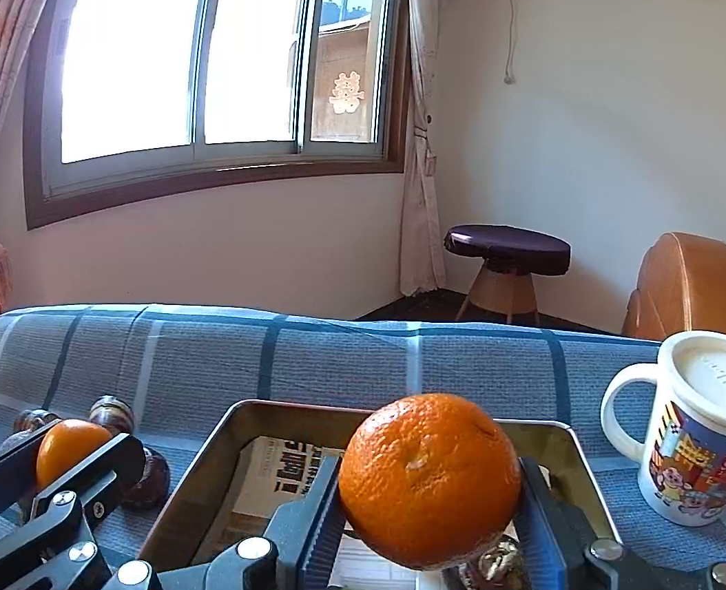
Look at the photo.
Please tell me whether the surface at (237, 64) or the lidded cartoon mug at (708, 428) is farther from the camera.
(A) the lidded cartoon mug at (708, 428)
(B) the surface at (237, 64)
(B) the surface at (237, 64)
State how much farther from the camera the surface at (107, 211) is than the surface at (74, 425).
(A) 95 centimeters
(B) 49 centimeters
(A) 95 centimeters
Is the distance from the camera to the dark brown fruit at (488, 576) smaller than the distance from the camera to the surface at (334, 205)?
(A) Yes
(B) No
(A) Yes
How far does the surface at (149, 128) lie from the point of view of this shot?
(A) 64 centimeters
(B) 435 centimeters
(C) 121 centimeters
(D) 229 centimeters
(C) 121 centimeters
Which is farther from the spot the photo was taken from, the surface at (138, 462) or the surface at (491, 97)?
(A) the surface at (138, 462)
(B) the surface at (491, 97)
(B) the surface at (491, 97)
